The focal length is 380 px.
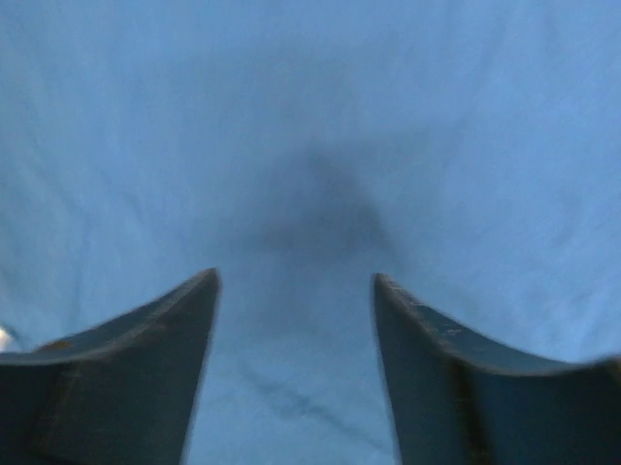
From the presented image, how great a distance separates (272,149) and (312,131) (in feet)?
0.09

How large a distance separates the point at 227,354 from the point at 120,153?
0.13 m

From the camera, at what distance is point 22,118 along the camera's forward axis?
0.19m

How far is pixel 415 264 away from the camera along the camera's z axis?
24.2cm

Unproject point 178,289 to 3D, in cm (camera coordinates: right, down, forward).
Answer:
(-4.2, 1.7, 12.1)

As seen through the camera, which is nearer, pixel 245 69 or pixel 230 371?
pixel 245 69

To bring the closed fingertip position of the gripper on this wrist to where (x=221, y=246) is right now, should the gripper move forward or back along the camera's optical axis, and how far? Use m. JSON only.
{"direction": "forward", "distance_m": 0.067}

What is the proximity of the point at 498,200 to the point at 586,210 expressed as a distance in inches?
2.89

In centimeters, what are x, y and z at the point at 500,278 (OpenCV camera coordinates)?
(13.0, 3.0, 25.6)

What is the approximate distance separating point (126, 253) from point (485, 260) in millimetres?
222

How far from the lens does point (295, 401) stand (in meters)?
0.24

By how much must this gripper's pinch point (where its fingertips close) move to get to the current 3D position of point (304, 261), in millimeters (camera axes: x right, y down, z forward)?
(3, -2, 77)

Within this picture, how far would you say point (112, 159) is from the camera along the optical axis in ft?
0.65

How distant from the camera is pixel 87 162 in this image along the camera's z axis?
196 millimetres

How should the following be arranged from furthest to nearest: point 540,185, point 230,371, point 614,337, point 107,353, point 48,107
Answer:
point 614,337, point 540,185, point 230,371, point 48,107, point 107,353

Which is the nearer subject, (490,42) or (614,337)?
(490,42)

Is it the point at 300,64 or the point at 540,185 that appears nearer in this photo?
the point at 300,64

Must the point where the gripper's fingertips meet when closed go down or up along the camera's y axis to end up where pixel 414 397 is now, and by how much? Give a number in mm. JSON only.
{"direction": "down", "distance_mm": 22}

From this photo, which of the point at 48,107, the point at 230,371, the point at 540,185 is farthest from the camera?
the point at 540,185

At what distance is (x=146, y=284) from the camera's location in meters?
0.21

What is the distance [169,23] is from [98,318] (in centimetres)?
16.2

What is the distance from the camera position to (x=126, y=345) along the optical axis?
0.258 feet

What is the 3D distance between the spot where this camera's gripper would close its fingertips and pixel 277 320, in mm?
86

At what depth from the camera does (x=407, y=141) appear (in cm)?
23.0

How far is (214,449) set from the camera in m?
0.23

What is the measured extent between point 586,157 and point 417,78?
13.6 centimetres

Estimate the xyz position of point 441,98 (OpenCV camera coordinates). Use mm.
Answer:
(81, -84, 231)
